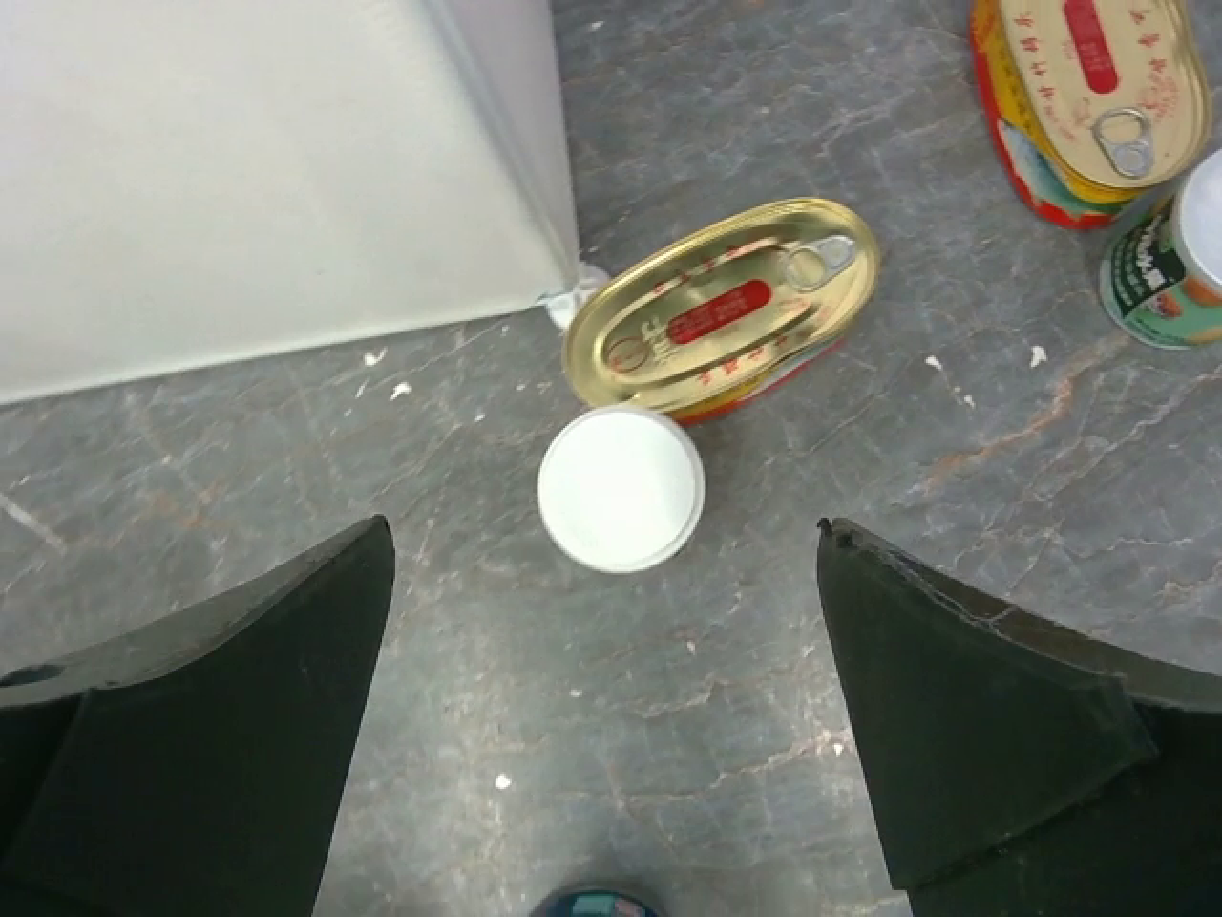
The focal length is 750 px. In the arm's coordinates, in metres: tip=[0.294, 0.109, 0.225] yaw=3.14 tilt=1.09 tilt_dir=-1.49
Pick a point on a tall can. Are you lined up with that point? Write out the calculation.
Tall can: at (1159, 276)
Going straight down, the gripper lands at: (677, 580)
Error right in the image ≈ 0.206 m
Error up in the image ≈ 0.121 m
Image right, in the arm's axes = (cos(yaw), sin(yaw)) = (cos(3.14), sin(3.14)) = (-1.000, 0.002)
Image up, in the arm's axes = (-sin(yaw), cos(yaw)) = (-0.002, -1.000)
Move = error right × image right + error up × image up = 0.206 × (-1.000, 0.002) + 0.121 × (-0.002, -1.000) = (-0.206, -0.121) m
New position = tip + move = (0.294, 0.109) + (-0.206, -0.121) = (0.088, -0.012) m
Distance to move = √((-0.206)² + (-0.121)²) = 0.239 m
Lined up (within 0.02 m)? 0.239 ≥ 0.02, so no
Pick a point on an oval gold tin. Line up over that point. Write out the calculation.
Oval gold tin: at (757, 291)
Going straight down, the gripper lands at: (677, 580)
Error right in the image ≈ 0.042 m
Error up in the image ≈ 0.126 m
Image right, in the arm's axes = (cos(yaw), sin(yaw)) = (cos(3.14), sin(3.14)) = (-1.000, 0.002)
Image up, in the arm's axes = (-sin(yaw), cos(yaw)) = (-0.002, -1.000)
Move = error right × image right + error up × image up = 0.042 × (-1.000, 0.002) + 0.126 × (-0.002, -1.000) = (-0.042, -0.126) m
New position = tip + move = (0.294, 0.109) + (-0.042, -0.126) = (0.252, -0.017) m
Distance to move = √((-0.042)² + (-0.126)²) = 0.133 m
Lined up before moving (within 0.02 m)? 0.133 ≥ 0.02, so no
